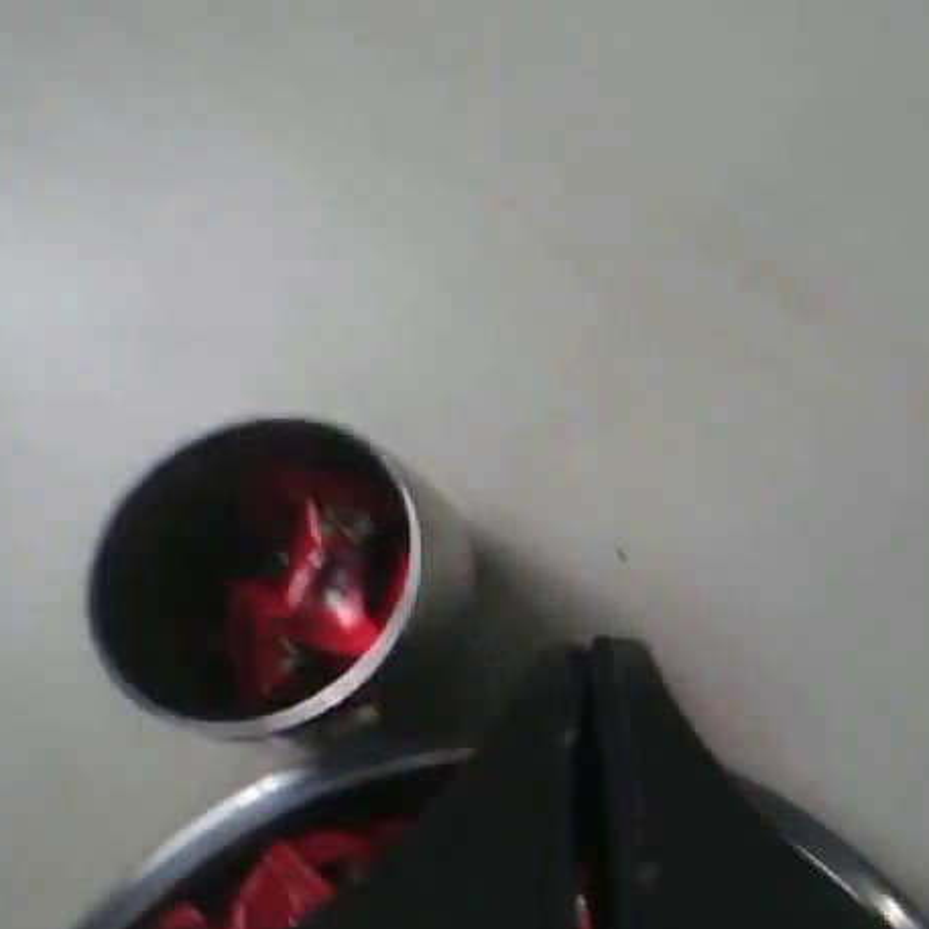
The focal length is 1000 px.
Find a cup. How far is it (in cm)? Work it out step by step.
Location: (434, 588)
Opposite edges: (270, 739), (325, 425)
Apparent span = √((325 - 270)² + (739 - 425)²) = 319 px
True span ≈ 6.4 cm
Distance from the camera = focal length × true span / apparent span = 1000 × 6.4 / 319 = 20.1 cm
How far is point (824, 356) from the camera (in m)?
0.29
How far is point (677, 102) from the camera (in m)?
0.32
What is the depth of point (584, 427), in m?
0.28
